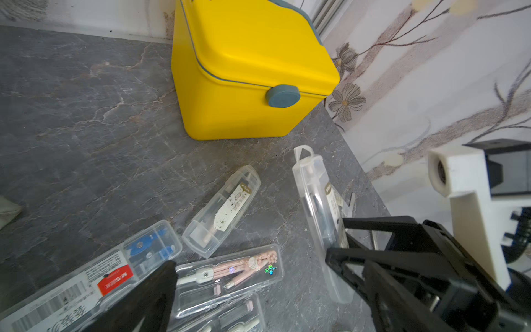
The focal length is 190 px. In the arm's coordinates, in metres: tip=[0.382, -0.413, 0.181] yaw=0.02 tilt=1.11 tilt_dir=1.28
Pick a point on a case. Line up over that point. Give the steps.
Case: pixel (216, 279)
Spot straight below the gripper: (199, 279)
Offset right in the image ≈ 0.020 m
Offset up in the image ≈ 0.001 m
Image right, in the arm's axes = (cos(yaw), sin(yaw)) = (cos(0.02), sin(0.02)) = (1.000, 0.020)
Image up, in the arm's axes = (-sin(yaw), cos(yaw)) = (-0.020, 1.000)
Move = offset right × image right + offset up × image up = 0.020 × (1.000, 0.020) + 0.001 × (-0.020, 1.000) = (0.020, 0.001) m
New position = tip + move = (0.382, -0.413) + (0.020, 0.001) = (0.402, -0.412) m
Length of the move = √(0.020² + 0.001²) = 0.02002 m
Lined up before moving (within 0.02 m)? 0.02002 ≥ 0.02, so no
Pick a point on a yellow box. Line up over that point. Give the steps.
Yellow box: pixel (251, 59)
Spot straight below the gripper: (199, 279)
Offset right in the image ≈ -0.017 m (as if seen from straight overhead; perspective puts the point's pixel right of the landing spot)
Offset up in the image ≈ 0.173 m
Image right, in the arm's axes = (cos(yaw), sin(yaw)) = (cos(0.02), sin(0.02)) = (1.000, 0.020)
Image up, in the arm's axes = (-sin(yaw), cos(yaw)) = (-0.020, 1.000)
Move = offset right × image right + offset up × image up = -0.017 × (1.000, 0.020) + 0.173 × (-0.020, 1.000) = (-0.020, 0.173) m
New position = tip + move = (0.382, -0.413) + (-0.020, 0.173) = (0.362, -0.240) m
Length of the move = √((-0.020)² + 0.173²) = 0.174 m
Lined up before moving (within 0.02 m)? 0.174 ≥ 0.02, so no
